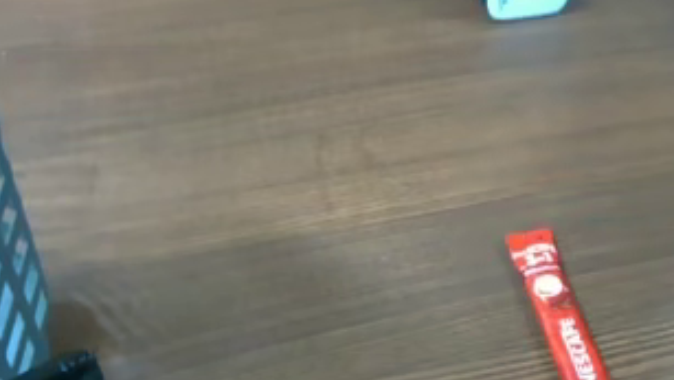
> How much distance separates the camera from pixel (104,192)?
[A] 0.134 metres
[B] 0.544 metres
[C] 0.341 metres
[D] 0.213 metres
B
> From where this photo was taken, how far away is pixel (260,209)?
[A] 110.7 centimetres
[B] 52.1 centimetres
B
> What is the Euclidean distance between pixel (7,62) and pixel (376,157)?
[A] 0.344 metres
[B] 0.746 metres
A
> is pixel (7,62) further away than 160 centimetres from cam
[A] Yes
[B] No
B
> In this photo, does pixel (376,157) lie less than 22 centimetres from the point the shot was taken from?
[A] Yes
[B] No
B
